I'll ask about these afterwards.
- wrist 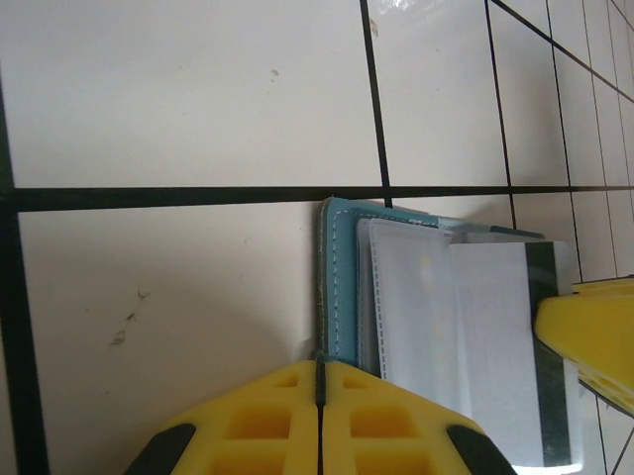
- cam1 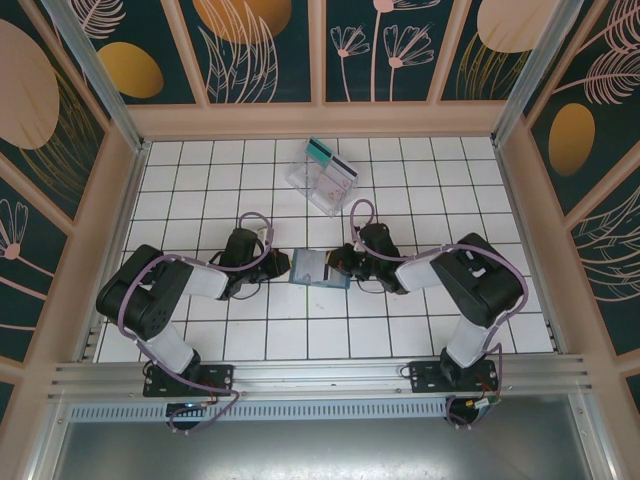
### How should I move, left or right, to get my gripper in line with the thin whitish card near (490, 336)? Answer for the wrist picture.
To bring the tool in line with the thin whitish card near (490, 336), nudge it right.

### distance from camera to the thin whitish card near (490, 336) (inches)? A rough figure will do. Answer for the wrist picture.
The depth of the thin whitish card near (490, 336) is 5 in.

